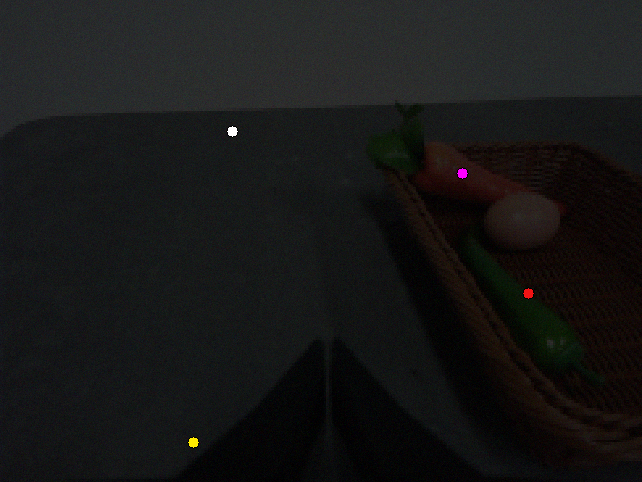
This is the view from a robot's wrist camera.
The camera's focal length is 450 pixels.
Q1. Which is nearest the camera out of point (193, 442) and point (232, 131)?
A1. point (193, 442)

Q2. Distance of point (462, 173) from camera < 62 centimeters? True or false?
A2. true

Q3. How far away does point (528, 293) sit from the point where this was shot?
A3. 27.2 centimeters

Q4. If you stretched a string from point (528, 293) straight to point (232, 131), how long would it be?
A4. 48.3 centimeters

